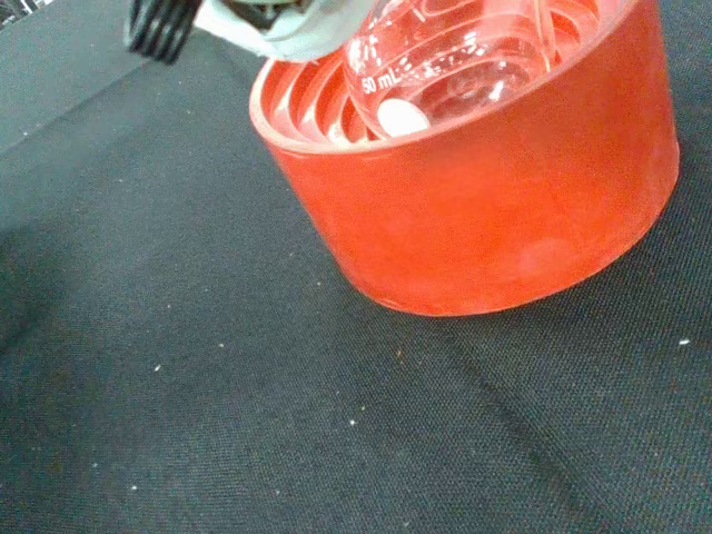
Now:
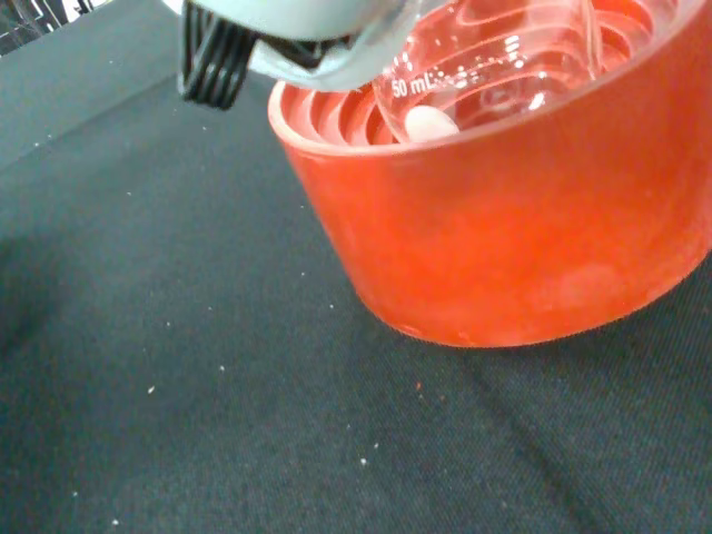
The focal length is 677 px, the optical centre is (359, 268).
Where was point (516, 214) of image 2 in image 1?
[477, 198]
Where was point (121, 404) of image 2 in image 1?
[131, 381]
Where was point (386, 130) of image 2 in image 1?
[360, 120]
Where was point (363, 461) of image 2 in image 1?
[352, 421]
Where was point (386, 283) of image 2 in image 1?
[366, 262]
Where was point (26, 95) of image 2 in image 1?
[9, 81]
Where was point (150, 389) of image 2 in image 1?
[157, 367]
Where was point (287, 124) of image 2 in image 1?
[268, 121]
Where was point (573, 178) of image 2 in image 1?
[525, 164]
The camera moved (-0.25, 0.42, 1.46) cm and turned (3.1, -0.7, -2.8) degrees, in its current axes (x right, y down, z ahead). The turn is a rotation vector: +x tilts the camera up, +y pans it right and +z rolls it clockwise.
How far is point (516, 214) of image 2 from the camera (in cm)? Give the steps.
Same point in image 1: (477, 198)
Lens distortion: small
With the camera's turn undone = (477, 198) rotated by (-3.1, 0.7, 2.8) degrees = (487, 241)
Disparity in x = 487 − 516 = -29 px
Pixels from centre = 487 − 359 = 128 px
Depth = (focal length × move right − pixels from centre × move ahead) ÷ disparity = (677 × (-0.25) − 128 × 1.46) ÷ (-29) = (-169.25 − 186.88) ÷ (-29) = -356.13 ÷ (-29) = 12.3 cm
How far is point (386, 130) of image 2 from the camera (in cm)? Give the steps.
Same point in image 1: (360, 120)
Lens distortion: small
With the camera's turn undone = (360, 120) rotated by (-3.1, 0.7, 2.8) degrees = (374, 158)
Disparity in y = 158 − 130 = 28 px
Pixels from centre = 158 − 268 = -110 px
Depth = (focal length × move down − pixels from centre × move ahead) ÷ disparity = (677 × 0.42 − (-110) × 1.46) ÷ 28 = (284.34 − (-160.6)) ÷ 28 = 444.94 ÷ 28 = 15.9 cm
